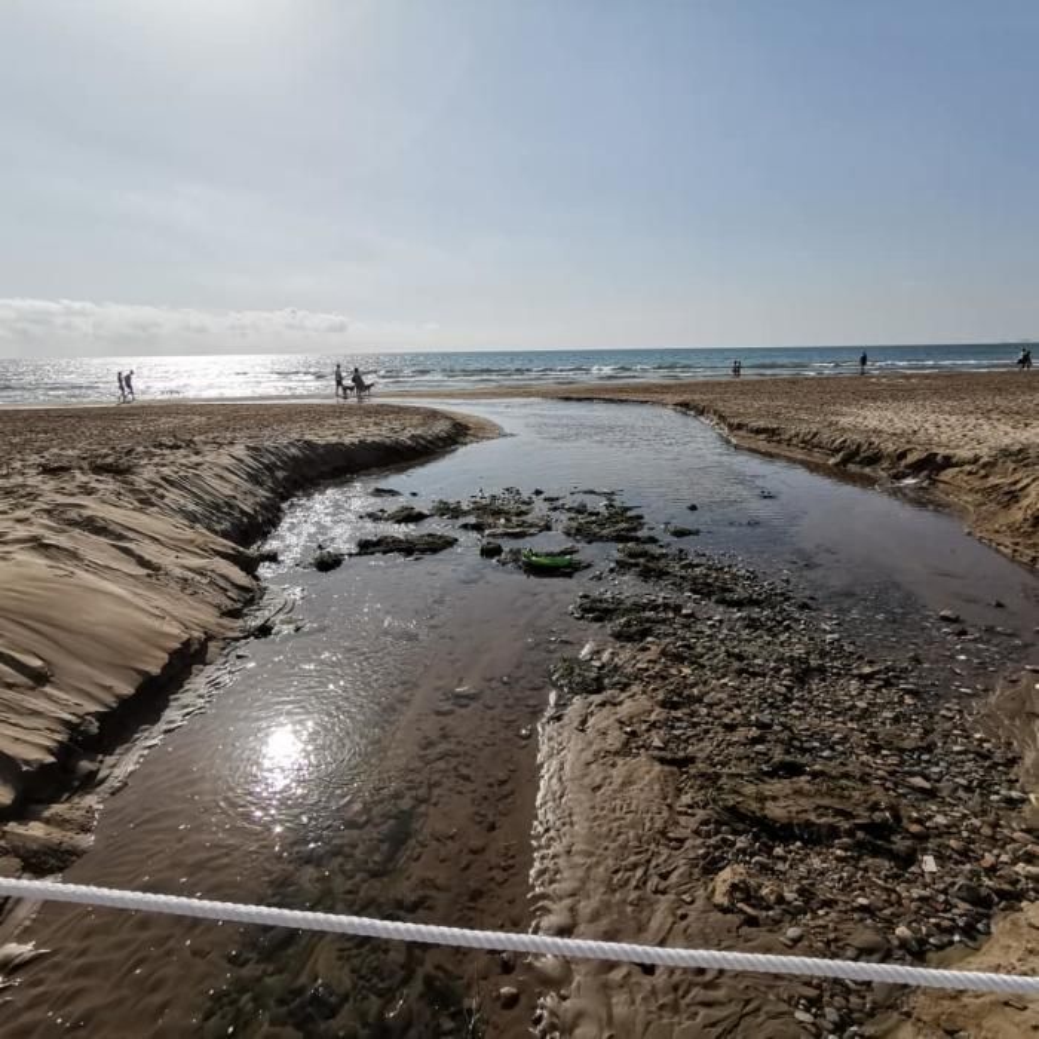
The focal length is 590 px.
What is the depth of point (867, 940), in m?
4.078
